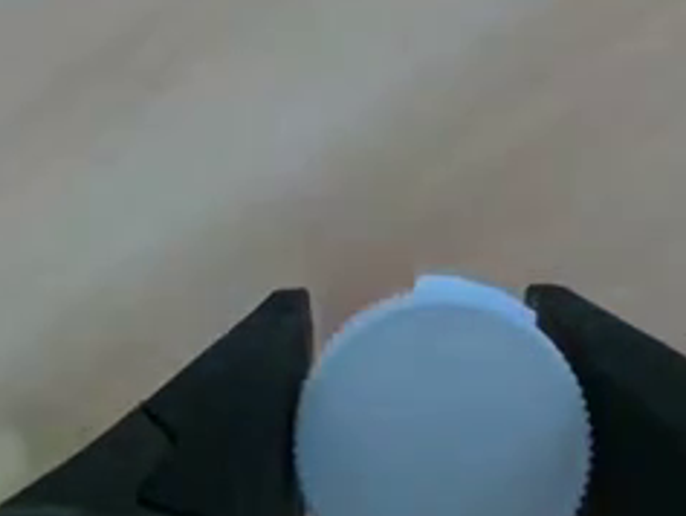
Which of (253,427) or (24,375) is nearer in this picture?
(253,427)

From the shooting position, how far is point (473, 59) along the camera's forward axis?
14.1 centimetres

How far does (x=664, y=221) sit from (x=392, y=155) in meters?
0.04

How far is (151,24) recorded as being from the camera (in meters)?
0.14

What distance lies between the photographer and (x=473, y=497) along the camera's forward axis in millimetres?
81

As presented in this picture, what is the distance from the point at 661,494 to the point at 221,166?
3.42 inches

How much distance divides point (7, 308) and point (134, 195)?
2.6 cm

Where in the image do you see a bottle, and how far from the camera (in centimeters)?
(441, 436), 8.2 centimeters

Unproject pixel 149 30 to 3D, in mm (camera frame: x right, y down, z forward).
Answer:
(-30, -35, 141)

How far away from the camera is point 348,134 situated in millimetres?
141

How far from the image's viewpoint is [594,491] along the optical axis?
0.09 metres

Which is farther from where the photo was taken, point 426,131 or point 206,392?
point 426,131

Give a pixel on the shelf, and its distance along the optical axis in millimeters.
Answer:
(638, 44), 141 millimeters

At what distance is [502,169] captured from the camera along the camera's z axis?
0.14 metres

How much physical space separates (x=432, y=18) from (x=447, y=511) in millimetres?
83

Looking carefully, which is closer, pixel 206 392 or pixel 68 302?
pixel 206 392

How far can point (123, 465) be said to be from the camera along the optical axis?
0.220 feet

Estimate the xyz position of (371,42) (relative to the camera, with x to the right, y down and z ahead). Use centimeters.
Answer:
(0.4, -3.3, 14.1)

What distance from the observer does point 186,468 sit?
0.219ft
